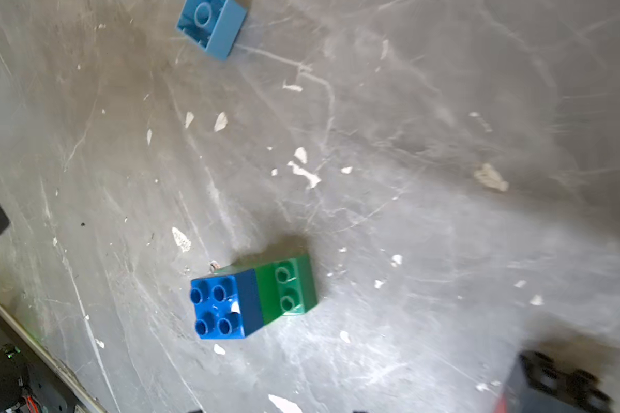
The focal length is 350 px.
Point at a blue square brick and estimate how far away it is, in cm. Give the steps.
Position in the image: (212, 17)
Endpoints: (184, 4), (237, 34)
Span in pixels = √((237 − 184)² + (34 − 4)²) = 61 px
Physical span ≈ 3.9 cm
Distance from the camera = focal length × physical span ÷ span in pixels = 350 × 3.9 ÷ 61 = 22.4 cm
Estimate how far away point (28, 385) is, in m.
0.39
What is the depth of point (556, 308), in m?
0.17
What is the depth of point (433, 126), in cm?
18.3
